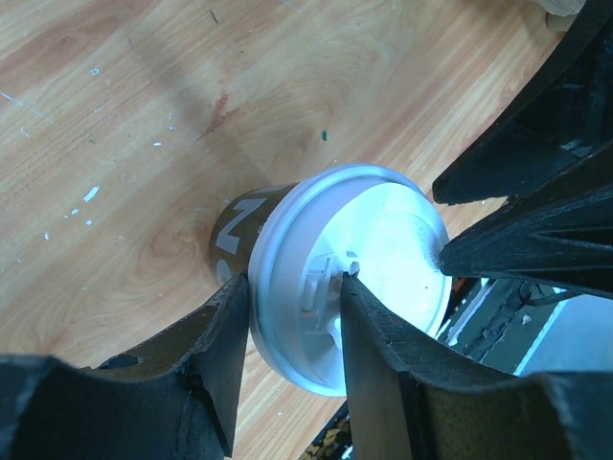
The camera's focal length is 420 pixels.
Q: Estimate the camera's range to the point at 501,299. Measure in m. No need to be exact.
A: 0.38 metres
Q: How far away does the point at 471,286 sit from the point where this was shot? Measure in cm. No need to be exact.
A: 35 centimetres
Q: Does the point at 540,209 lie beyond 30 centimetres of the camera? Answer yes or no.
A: no
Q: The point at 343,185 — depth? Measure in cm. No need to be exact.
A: 14 centimetres
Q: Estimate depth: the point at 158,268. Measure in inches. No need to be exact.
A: 8 inches
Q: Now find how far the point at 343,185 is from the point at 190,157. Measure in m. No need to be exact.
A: 0.10 metres
